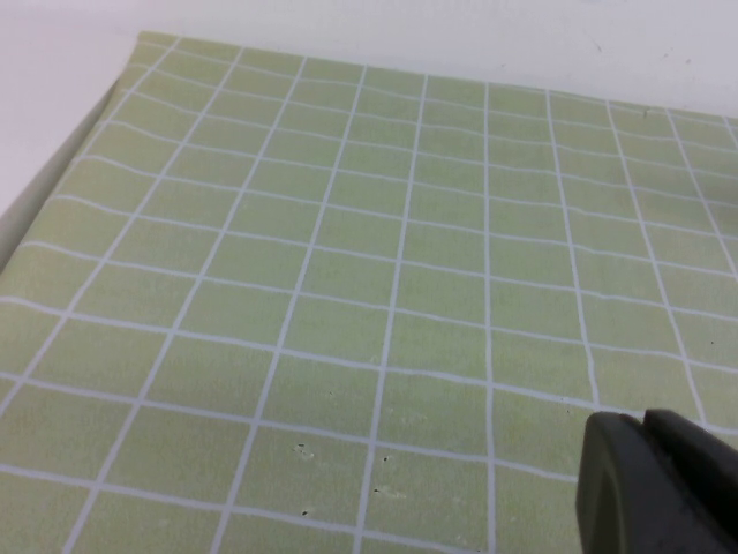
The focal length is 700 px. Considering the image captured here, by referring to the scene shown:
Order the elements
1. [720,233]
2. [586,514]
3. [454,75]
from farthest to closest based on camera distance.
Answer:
[454,75] → [720,233] → [586,514]

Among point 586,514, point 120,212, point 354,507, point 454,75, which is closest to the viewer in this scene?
point 586,514

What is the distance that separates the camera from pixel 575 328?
391 mm

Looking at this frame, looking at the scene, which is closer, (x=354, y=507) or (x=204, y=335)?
(x=354, y=507)

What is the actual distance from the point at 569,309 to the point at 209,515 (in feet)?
0.757

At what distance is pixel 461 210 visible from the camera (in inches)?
18.22

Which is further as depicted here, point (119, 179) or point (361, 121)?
point (361, 121)

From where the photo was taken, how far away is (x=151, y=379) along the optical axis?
0.323 metres

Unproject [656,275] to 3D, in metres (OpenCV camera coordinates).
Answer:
(0.182, -0.011, 0.440)

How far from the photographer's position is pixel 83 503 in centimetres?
27.3

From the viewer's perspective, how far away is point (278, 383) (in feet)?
1.087

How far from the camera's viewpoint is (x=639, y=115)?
0.615 metres

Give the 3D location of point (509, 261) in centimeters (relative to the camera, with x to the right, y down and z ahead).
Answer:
(8.8, -1.9, 42.8)

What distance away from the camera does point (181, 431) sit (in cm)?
30.4

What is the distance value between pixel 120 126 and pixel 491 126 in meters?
0.279

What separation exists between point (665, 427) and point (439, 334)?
26.8 centimetres

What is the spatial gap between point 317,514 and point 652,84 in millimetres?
515

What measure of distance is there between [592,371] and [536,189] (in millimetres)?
171

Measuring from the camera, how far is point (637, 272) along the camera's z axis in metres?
0.438

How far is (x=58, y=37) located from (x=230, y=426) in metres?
0.424

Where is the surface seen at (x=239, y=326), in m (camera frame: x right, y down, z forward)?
(-0.064, 0.017, 0.356)

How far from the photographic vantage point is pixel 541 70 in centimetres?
62.0

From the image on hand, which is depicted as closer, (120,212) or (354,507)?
(354,507)
